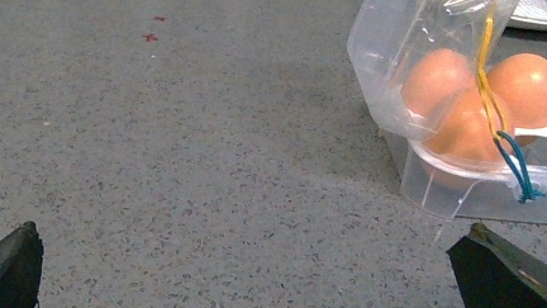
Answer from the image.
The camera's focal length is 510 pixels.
The camera sees the egg @ (524, 80) at a depth of 27 cm.
From the hand's current position, the egg @ (524, 80) is to the right.
